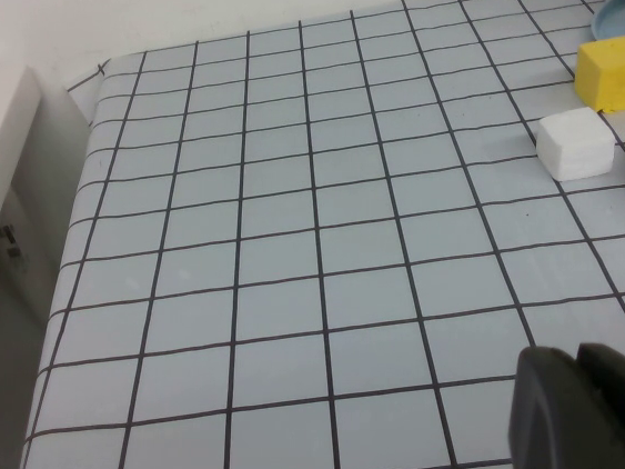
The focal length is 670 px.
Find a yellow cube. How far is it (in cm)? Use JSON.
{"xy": [613, 72], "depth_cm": 42.3}
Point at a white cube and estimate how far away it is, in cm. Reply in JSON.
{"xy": [576, 143], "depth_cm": 38.3}
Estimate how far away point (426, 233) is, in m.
0.371
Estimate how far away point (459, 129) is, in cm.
44.9
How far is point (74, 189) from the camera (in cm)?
69.9
